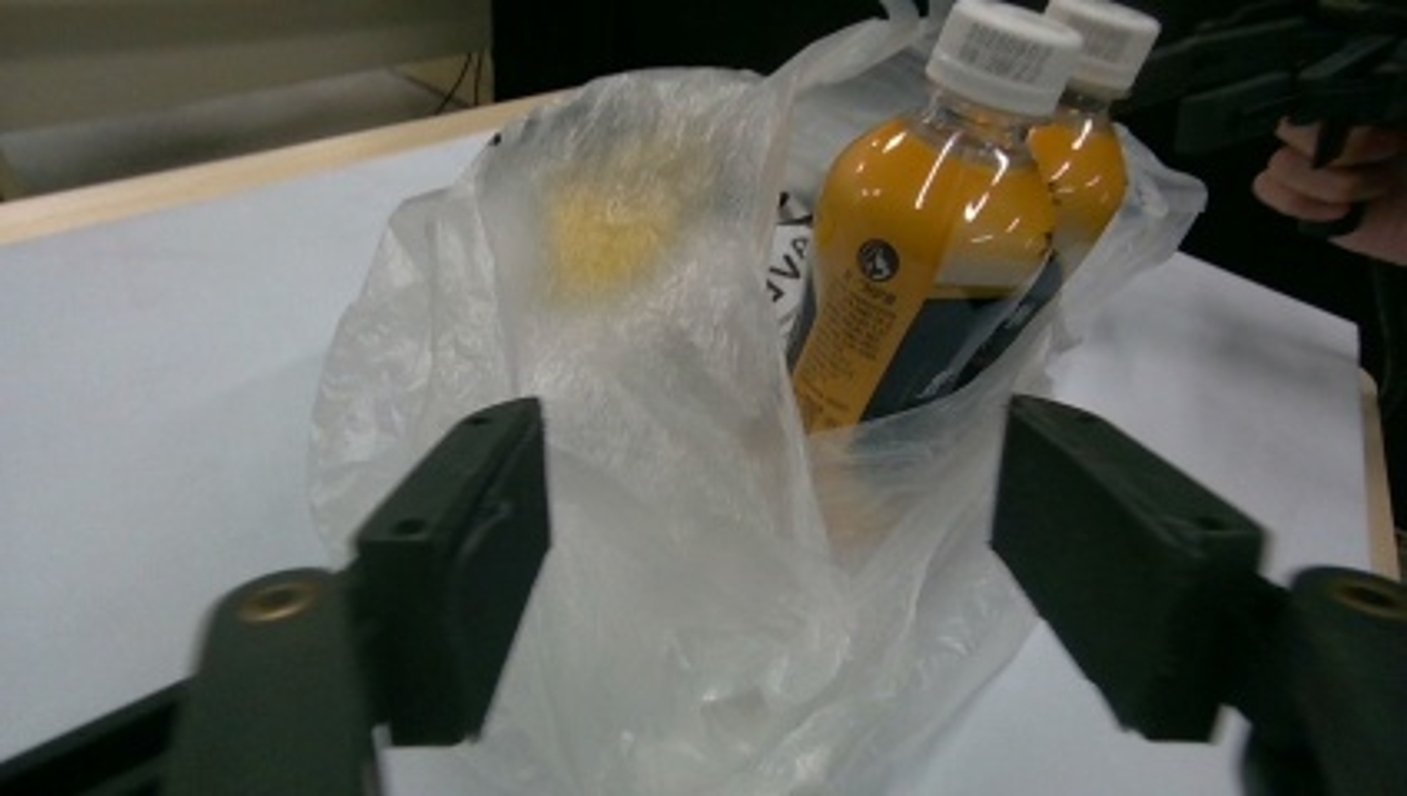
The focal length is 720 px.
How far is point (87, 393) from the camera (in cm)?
24.0
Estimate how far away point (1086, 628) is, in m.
0.078
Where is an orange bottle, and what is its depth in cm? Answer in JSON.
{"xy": [934, 213], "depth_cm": 16.5}
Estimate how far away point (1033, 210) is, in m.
0.171
